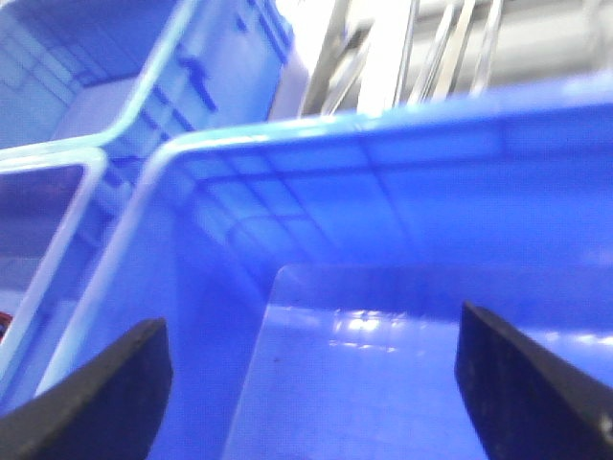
3D distance between point (x=296, y=348) and point (x=495, y=103) = 23.9 centimeters.
point (x=452, y=258) depth = 34.1 centimeters.
point (x=368, y=408) z distance from camera = 32.9 centimeters.
point (x=506, y=210) z distance from camera = 27.9 centimeters.
estimated depth of point (x=177, y=382) = 31.2 centimeters.
point (x=493, y=371) z-depth = 9.6 centimeters.
which nearer point (x=495, y=103) or point (x=296, y=348) = Point (x=495, y=103).
